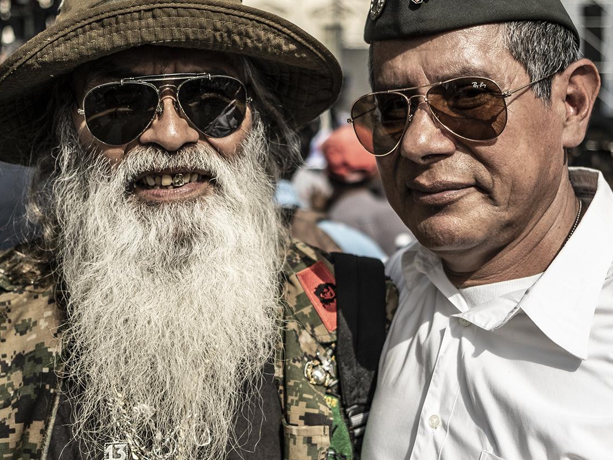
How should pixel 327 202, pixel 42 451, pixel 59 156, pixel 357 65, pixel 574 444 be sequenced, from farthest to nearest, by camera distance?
1. pixel 357 65
2. pixel 327 202
3. pixel 59 156
4. pixel 42 451
5. pixel 574 444

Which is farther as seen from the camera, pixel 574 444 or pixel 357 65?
pixel 357 65

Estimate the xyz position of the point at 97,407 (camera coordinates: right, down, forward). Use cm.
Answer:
(-53, 45, 182)

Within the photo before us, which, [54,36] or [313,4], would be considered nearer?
[54,36]

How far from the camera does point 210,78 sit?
1.86 metres

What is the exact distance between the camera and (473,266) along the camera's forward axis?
1.65 metres

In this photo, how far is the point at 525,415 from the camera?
1.42 m

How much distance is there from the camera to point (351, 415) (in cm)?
185

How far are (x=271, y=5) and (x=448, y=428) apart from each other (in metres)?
38.2

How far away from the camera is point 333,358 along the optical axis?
190 cm

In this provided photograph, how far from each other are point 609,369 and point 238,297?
0.95 meters

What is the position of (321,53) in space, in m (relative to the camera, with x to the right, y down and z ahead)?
(0.04, -0.50, 2.01)

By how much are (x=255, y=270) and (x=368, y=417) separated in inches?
19.6

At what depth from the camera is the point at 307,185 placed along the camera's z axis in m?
6.43

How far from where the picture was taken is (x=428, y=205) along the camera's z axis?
5.32ft

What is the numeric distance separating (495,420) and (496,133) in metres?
0.61

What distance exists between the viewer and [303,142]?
3.90 metres

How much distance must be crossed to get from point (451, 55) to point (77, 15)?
2.99 ft

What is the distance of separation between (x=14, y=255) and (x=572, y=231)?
1.52 m

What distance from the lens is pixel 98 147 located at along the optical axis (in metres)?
1.92

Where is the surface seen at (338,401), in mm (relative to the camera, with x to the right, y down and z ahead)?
(84, 445, 1851)

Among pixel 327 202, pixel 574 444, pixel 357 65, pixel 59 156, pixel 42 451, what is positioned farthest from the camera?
pixel 357 65

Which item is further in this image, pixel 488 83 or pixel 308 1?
pixel 308 1
